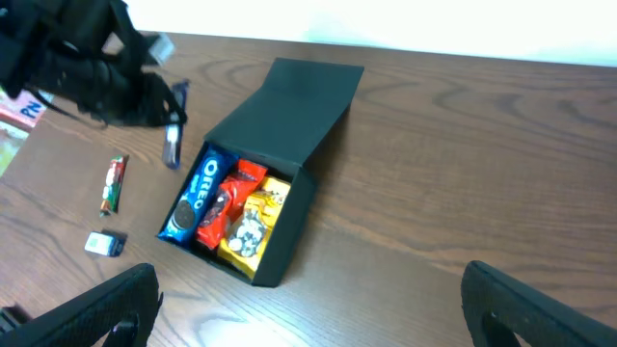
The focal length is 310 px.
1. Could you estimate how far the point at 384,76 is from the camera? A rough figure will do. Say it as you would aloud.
five hundred sixty-four millimetres
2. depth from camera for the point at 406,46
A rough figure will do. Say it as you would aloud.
five hundred seventy-four millimetres
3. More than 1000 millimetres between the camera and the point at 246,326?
nope
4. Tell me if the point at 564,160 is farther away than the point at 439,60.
nope
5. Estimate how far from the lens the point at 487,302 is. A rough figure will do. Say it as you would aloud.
eighty-three millimetres
